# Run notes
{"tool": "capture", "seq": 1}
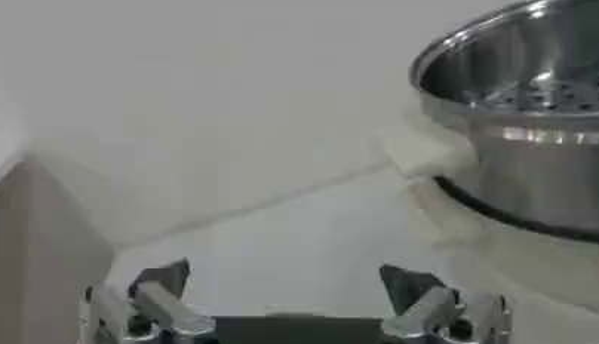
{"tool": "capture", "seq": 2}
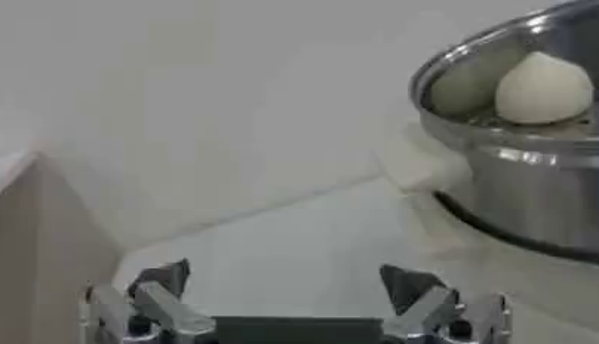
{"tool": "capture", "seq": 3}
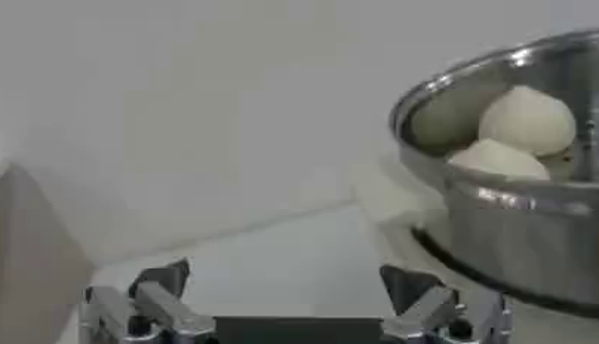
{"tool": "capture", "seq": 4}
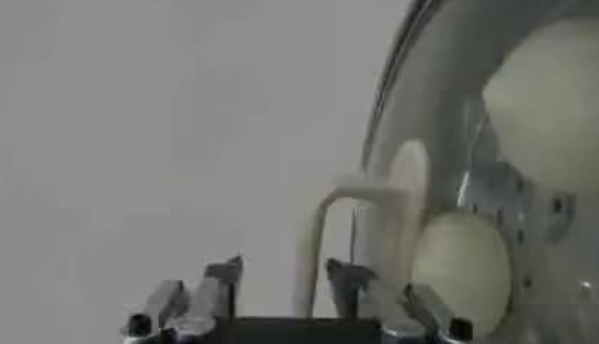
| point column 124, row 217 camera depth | 21.2 in. |
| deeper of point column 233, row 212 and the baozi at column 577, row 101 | Point column 233, row 212. |
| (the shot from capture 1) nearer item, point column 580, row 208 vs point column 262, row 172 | Point column 580, row 208. |
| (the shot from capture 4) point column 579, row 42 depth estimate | 8.2 in. |
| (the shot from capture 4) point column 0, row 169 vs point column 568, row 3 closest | Point column 568, row 3. |
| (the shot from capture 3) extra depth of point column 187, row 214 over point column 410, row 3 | 3.9 in. |
